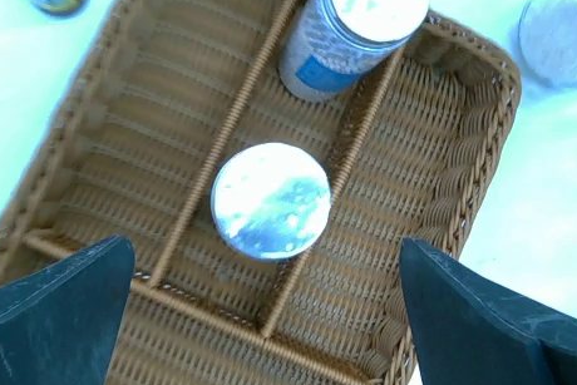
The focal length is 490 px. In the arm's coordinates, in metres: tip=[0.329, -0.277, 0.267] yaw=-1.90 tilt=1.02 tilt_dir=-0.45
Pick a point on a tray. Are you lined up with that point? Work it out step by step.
Tray: pixel (259, 375)
Spot straight below the gripper: (236, 250)
Gap right in the picture ≈ 0.032 m
Gap up in the picture ≈ -0.095 m
Picture right, in the arm's axes = (cos(yaw), sin(yaw)) = (cos(-1.90), sin(-1.90)) = (-0.323, -0.946)
Picture up, in the arm's axes = (-sin(yaw), cos(yaw)) = (0.946, -0.323)
Move = gap right * picture right + gap up * picture up = 0.032 * (-0.323, -0.946) + (-0.095) * (0.946, -0.323) = (-0.100, 0.000) m
New position = tip + move = (0.329, -0.277) + (-0.100, 0.000) = (0.229, -0.277) m
Length of the move = sqrt((-0.100)^2 + 0.000^2) = 0.100 m
Lined up (within 0.02 m)? 0.100 >= 0.02, so no
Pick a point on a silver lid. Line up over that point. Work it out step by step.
Silver lid: pixel (270, 200)
Spot straight below the gripper: (236, 250)
Gap right in the picture ≈ 0.016 m
Gap up in the picture ≈ 0.024 m
Picture right, in the arm's axes = (cos(yaw), sin(yaw)) = (cos(-1.90), sin(-1.90)) = (-0.323, -0.946)
Picture up, in the arm's axes = (-sin(yaw), cos(yaw)) = (0.946, -0.323)
Move = gap right * picture right + gap up * picture up = 0.016 * (-0.323, -0.946) + 0.024 * (0.946, -0.323) = (0.018, -0.023) m
New position = tip + move = (0.329, -0.277) + (0.018, -0.023) = (0.347, -0.300) m
Length of the move = sqrt(0.018^2 + (-0.023)^2) = 0.029 m
Lined up before the move (within 0.02 m)? 0.029 >= 0.02, so no
